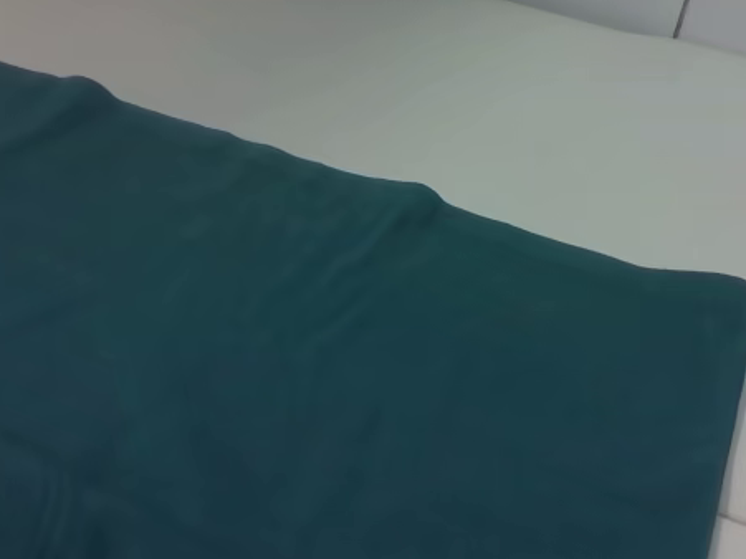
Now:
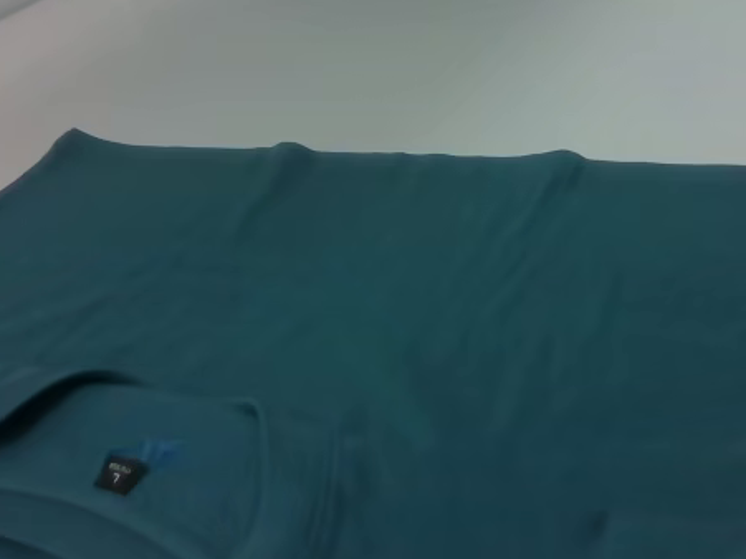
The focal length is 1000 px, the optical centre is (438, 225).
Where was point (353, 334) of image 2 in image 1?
[121, 341]
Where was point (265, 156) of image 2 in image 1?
[53, 85]
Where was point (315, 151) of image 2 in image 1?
[118, 99]
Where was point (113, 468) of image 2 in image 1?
out of view
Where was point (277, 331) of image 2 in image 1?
[15, 310]
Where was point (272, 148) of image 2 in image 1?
[64, 78]
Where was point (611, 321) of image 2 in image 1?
[456, 405]
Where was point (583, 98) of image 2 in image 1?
[445, 136]
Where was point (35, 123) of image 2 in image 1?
out of view
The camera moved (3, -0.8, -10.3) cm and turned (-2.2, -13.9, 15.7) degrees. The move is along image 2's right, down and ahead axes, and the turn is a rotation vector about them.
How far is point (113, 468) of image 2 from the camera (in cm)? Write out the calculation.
In image 1: out of view, so can't triangulate
Estimated depth ≈ 41.5 cm
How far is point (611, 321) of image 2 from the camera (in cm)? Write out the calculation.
In image 1: (456, 405)
Lens distortion: small
With the camera's turn undone = (456, 405) rotated by (2.2, 13.9, -15.7) degrees = (746, 326)
Parallax in x = 746 - 611 = 135 px
Pixels from centre = 746 - 438 = 308 px
Depth = (focal length * move right - pixels from centre * move ahead) / parallax = (1000 * 3 - 308 * (-10.3)) / 135 = (3000 - (-3172.4)) / 135 = 6172.4 / 135 = 45.7 cm
